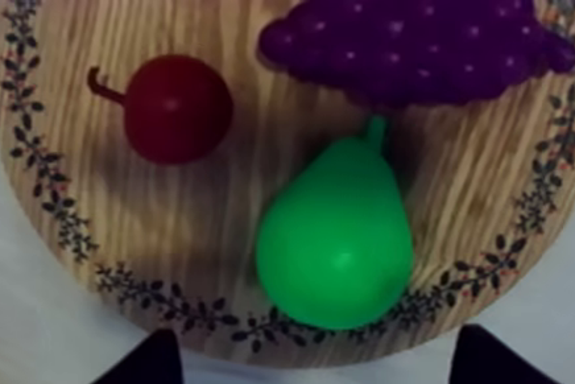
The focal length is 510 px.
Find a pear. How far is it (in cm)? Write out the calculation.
Location: (338, 242)
Opposite edges: (312, 162), (352, 329)
Span in the image = √((352 - 312)² + (329 - 162)²) = 172 px
Actual span ≈ 7.6 cm
Distance = focal length · actual span / span in the image = 510 · 7.6 / 172 = 22.5 cm
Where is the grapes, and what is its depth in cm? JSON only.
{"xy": [421, 48], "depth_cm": 19.1}
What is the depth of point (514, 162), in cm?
24.6
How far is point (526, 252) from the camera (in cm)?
25.6
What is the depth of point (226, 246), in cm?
26.6
